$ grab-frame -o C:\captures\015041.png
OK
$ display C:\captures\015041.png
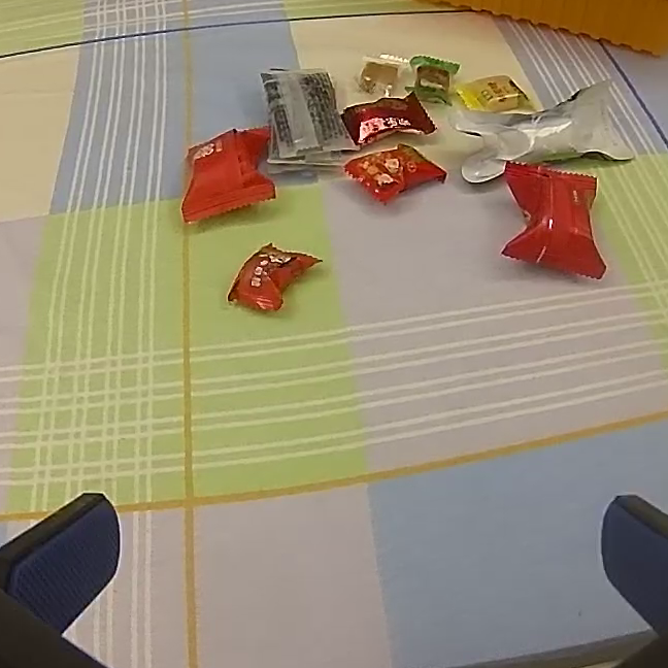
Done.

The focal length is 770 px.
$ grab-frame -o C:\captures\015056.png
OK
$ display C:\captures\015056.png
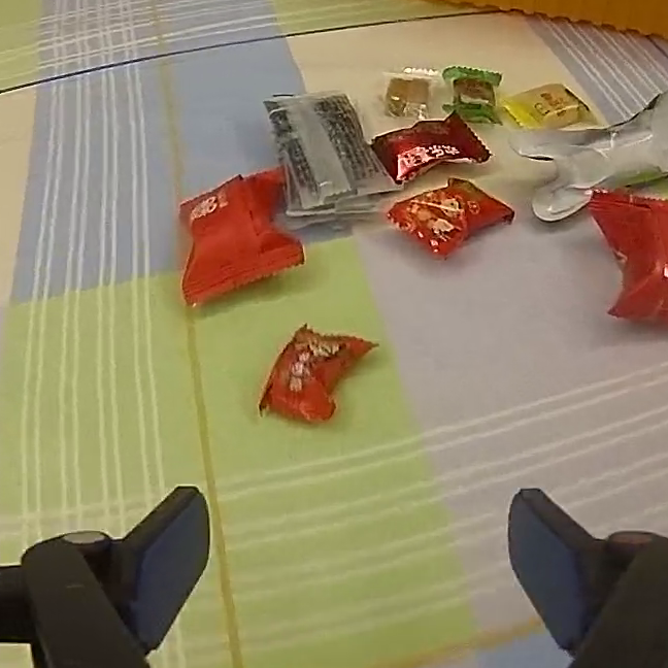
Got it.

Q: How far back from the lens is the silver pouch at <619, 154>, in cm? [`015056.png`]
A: About 32.9 cm
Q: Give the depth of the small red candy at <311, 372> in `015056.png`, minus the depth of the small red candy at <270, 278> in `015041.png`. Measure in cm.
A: -8.9 cm
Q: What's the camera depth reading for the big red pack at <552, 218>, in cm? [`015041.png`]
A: About 35.9 cm
